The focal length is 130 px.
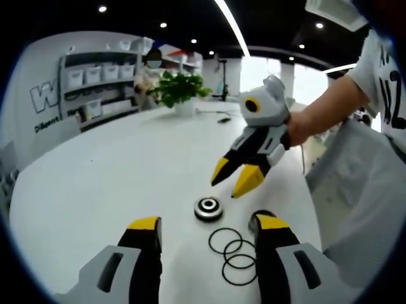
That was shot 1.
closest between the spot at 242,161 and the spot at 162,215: The spot at 162,215.
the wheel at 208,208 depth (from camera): 18 cm.
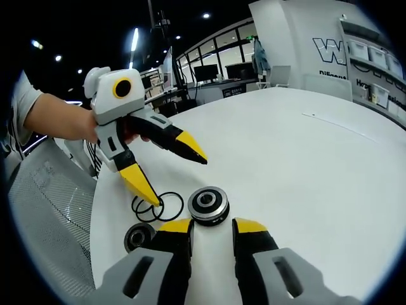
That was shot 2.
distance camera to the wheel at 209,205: 12 cm.
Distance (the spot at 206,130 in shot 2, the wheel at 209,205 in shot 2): 24 cm.
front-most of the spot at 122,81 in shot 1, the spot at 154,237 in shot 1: The spot at 154,237 in shot 1.
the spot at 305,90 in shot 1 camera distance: 328 cm.
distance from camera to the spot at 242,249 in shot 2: 6 cm.
